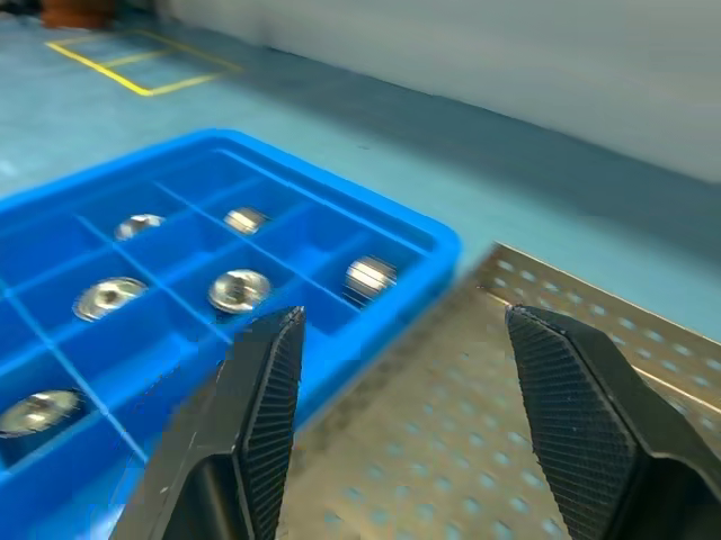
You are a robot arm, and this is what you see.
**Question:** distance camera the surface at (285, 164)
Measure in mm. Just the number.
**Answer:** 331

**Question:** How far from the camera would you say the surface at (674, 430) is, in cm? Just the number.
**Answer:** 6.1

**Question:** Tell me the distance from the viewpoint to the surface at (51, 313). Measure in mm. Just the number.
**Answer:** 263

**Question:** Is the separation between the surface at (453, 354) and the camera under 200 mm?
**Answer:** No

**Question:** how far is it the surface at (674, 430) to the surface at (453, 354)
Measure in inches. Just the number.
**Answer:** 8.7

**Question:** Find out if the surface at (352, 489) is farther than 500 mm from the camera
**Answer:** No

